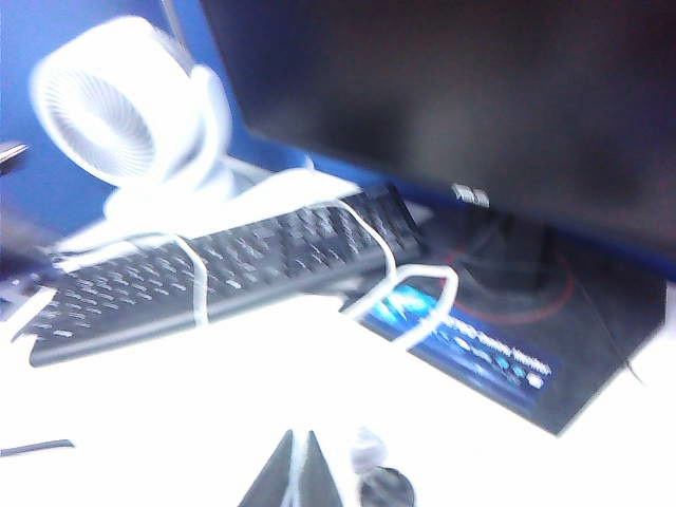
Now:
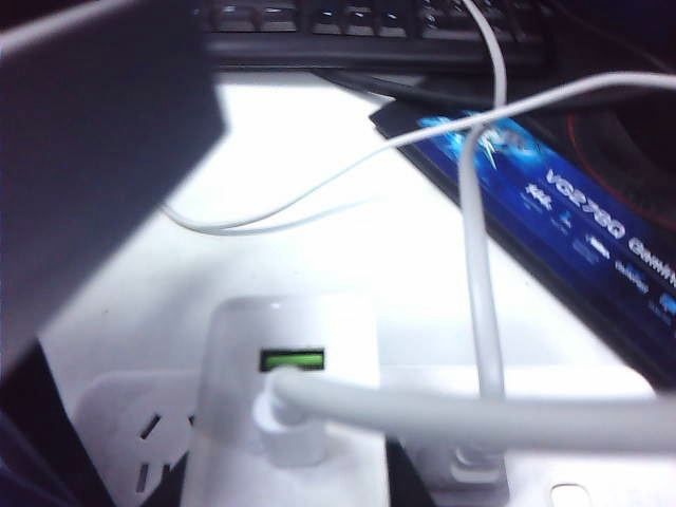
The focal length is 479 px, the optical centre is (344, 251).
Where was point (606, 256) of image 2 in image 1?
[467, 349]
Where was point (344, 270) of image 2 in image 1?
[340, 395]
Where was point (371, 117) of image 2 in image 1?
[339, 311]
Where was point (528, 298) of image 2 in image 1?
[435, 381]
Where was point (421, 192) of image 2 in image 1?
[372, 342]
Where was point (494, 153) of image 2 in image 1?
[404, 311]
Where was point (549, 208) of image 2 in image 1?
[436, 332]
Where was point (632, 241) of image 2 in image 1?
[480, 336]
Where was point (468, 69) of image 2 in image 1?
[382, 268]
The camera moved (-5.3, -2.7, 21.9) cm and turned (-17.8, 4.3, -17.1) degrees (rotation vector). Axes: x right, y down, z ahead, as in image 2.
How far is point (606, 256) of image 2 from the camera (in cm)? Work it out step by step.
Same point in image 1: (467, 349)
Lens distortion: small
Without the rotation = (467, 349) rotated by (17.8, -4.3, 17.1) degrees = (416, 226)
Shift in x = 416 - 606 = -190 px
Pixels from centre = 416 - 344 = 72 px
Depth = (focal length × move right - pixels from centre × move ahead) / shift = (479 × (-5.3) - 72 × 21.9) / (-190) = (-2538.7 - 1576.8) / (-190) = -4115.5 / (-190) = 21.7 cm
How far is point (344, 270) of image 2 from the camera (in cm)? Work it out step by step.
Same point in image 1: (340, 395)
Lens distortion: small
Without the rotation = (340, 395) rotated by (17.8, -4.3, 17.1) degrees = (286, 232)
Shift in x = 286 - 344 = -58 px
Pixels from centre = 286 - 344 = -58 px
Depth = (focal length × move right - pixels from centre × move ahead) / shift = (479 × (-5.3) - (-58) × 21.9) / (-58) = (-2538.7 - (-1270.2)) / (-58) = -1268.5 / (-58) = 21.9 cm
